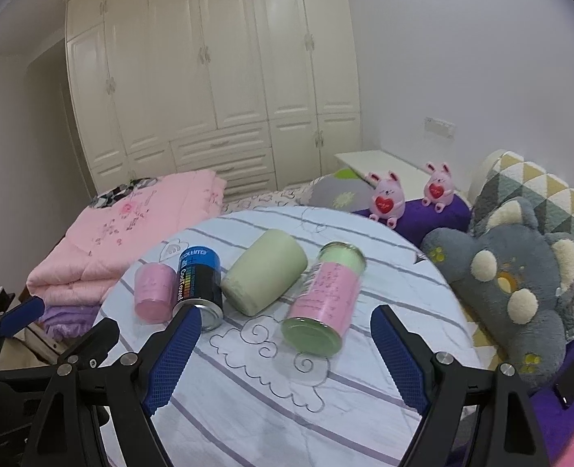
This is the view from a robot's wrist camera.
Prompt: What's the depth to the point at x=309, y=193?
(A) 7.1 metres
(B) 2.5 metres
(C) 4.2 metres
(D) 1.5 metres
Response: (D) 1.5 metres

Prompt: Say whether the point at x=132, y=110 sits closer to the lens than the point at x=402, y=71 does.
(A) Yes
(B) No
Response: (B) No

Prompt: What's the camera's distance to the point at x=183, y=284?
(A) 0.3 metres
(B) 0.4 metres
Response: (A) 0.3 metres

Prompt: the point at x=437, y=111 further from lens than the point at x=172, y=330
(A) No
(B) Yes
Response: (B) Yes

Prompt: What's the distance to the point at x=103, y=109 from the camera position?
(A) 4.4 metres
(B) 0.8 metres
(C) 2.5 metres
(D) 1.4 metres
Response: (D) 1.4 metres

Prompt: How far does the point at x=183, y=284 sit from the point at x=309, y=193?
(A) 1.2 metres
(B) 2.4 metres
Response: (A) 1.2 metres

